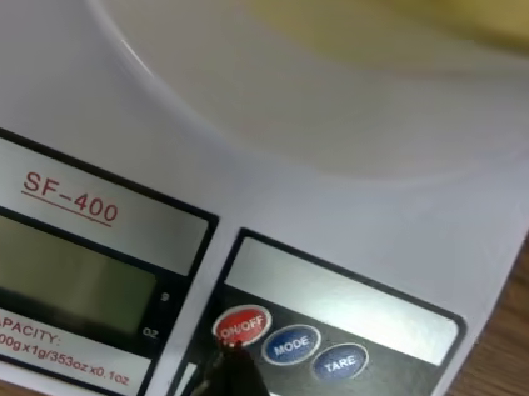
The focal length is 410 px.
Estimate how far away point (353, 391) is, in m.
0.111
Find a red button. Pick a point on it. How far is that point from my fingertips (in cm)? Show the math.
Where the fingertips would meet: pixel (230, 369), depth ≈ 9.5 cm
Red button: pixel (243, 327), depth ≈ 10.5 cm
Ahead = object depth - fingertip depth = 10.5 - 9.5 = 1.0 cm
Right of the fingertips ≈ 0.3 cm
Down from the fingertips ≈ -0.7 cm
Total distance = sqrt(ahead^2 + right^2 + down^2) = sqrt(1.0^2 + 0.3^2 + (-0.7)^2) = 1.3 cm
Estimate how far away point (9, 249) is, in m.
0.098
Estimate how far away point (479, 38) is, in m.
0.083
